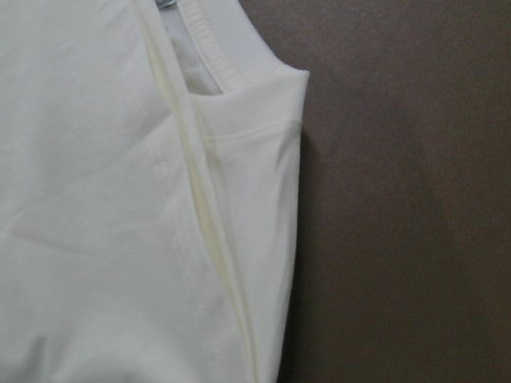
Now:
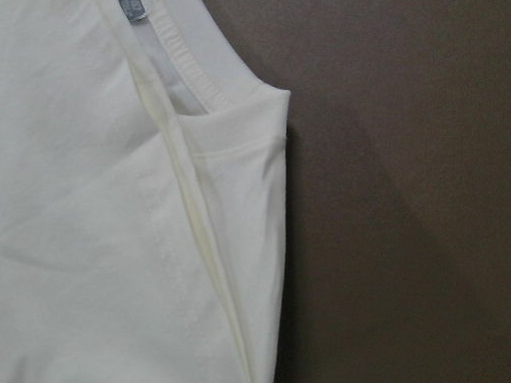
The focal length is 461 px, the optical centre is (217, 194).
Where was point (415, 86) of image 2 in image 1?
[491, 135]
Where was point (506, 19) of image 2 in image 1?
out of view
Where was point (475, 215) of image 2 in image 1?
out of view
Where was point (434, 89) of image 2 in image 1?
out of view
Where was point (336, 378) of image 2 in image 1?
out of view
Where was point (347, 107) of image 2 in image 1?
[417, 153]
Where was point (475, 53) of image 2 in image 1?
out of view
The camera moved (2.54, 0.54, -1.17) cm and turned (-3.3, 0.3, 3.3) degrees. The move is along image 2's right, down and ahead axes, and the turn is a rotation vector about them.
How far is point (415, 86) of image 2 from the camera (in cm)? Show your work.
Match in image 1: (491, 135)
Lens distortion: small
Without the rotation = (491, 135) rotated by (3.3, -0.3, -3.3) degrees = (486, 92)
Shift in x = 486 - 415 = 71 px
Pixels from centre = 486 - 217 = 269 px
Depth = (focal length · move right - pixels from centre · move ahead) / shift = (461 · 2.54 - 269 · (-1.17)) / 71 = (1170.94 - (-314.73)) / 71 = 1485.67 / 71 = 20.9 cm
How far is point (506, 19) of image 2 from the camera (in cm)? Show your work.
Match in image 1: out of view, so can't triangulate
Depth ≈ 20.3 cm
